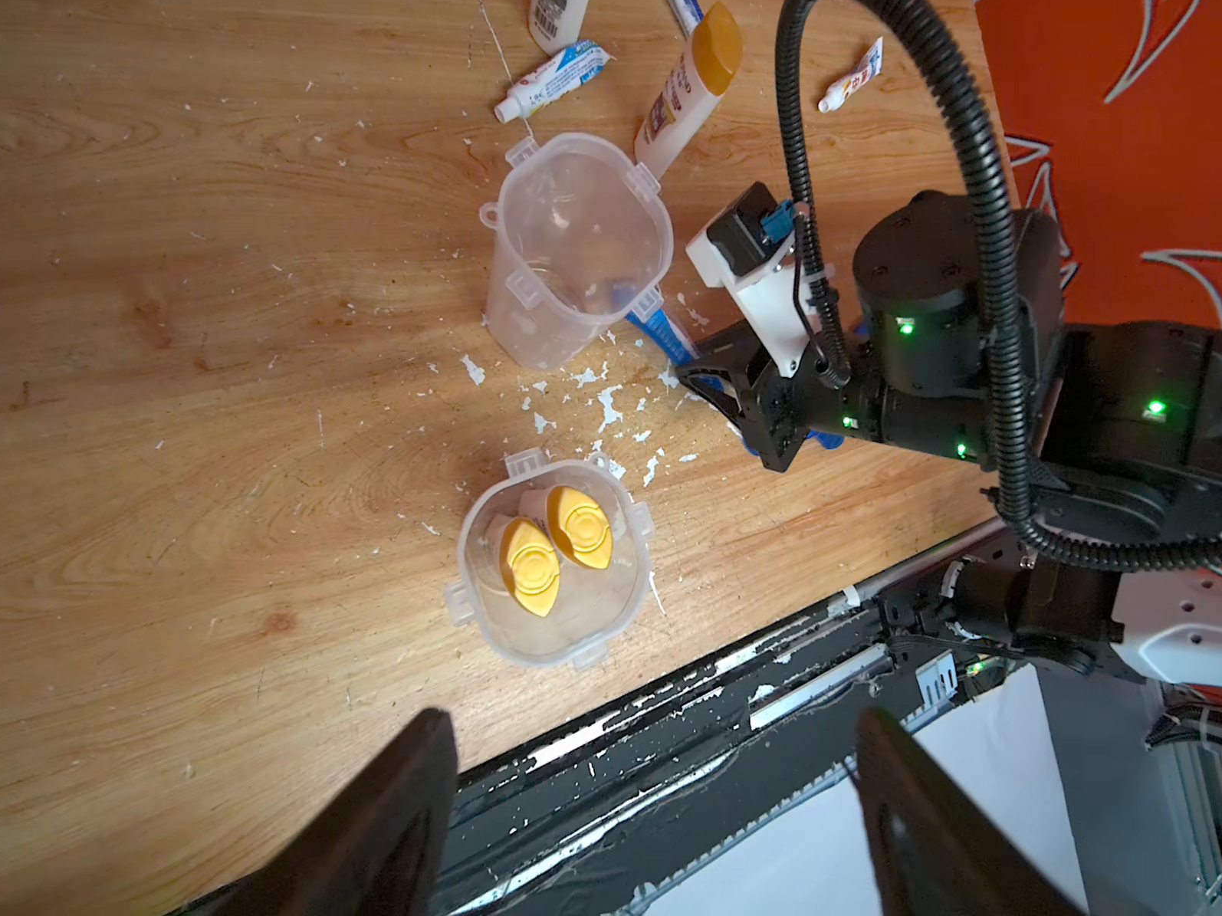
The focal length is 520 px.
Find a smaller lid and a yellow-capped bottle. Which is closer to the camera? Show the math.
Smaller lid: at (714, 39), depth ≈ 29.8 cm
Yellow-capped bottle: at (566, 511), depth ≈ 23.7 cm
Comparison: 23.7 < 29.8
Closer to the camera: yellow-capped bottle
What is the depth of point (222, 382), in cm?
29.0
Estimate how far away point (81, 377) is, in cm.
26.7
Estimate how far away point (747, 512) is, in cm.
41.4
